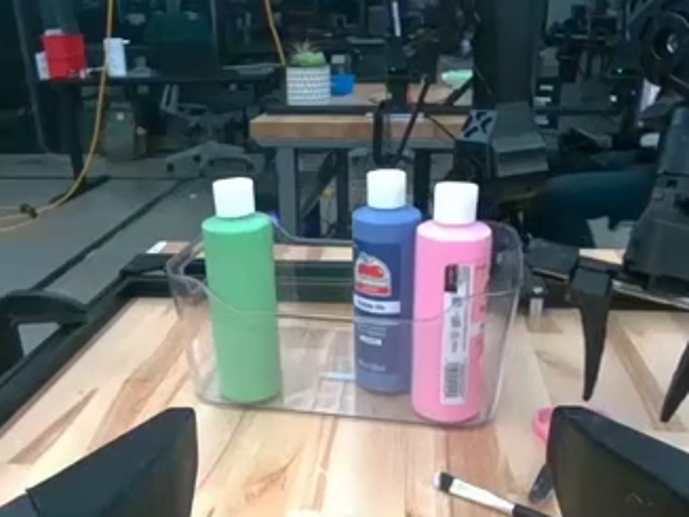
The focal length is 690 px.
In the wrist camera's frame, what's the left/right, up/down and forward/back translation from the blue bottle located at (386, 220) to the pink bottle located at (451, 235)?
Right by 40 mm, down by 12 mm, back by 20 mm

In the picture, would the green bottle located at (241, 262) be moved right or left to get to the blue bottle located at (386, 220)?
Right

